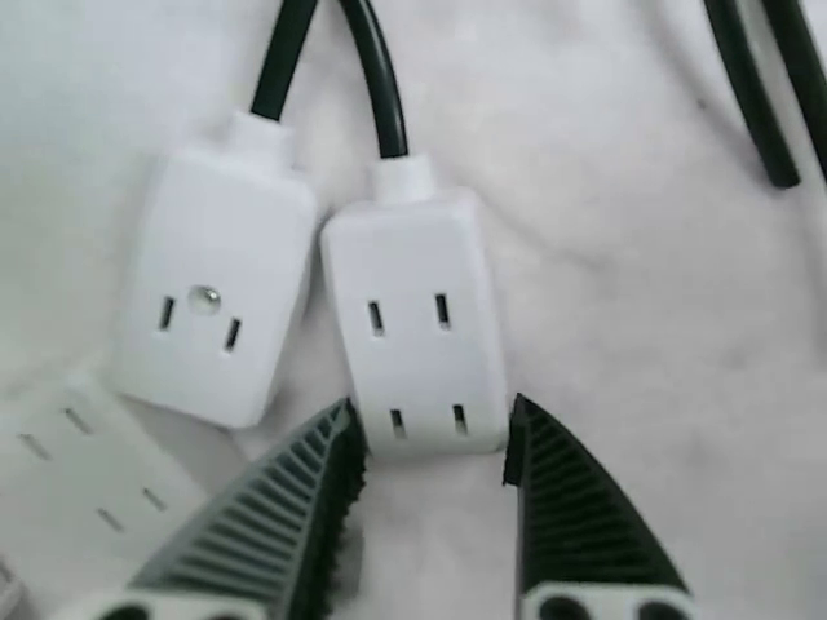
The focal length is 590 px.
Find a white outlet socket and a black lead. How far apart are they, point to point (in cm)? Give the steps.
White outlet socket: pixel (414, 324), depth ≈ 10.8 cm
Black lead: pixel (374, 92), depth ≈ 9.9 cm
Offset in the image plane ≈ 4.0 cm
Depth offset = 10.8 - 9.9 = 0.9 cm
Total distance = sqrt(offset in the image plane^2 + depth offset^2) = sqrt(4.0^2 + 0.9^2) = 4.1 cm
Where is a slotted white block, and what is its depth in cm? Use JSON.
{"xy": [76, 478], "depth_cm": 12.2}
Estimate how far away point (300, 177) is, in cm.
10.2
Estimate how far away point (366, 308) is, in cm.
10.7
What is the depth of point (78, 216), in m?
0.113
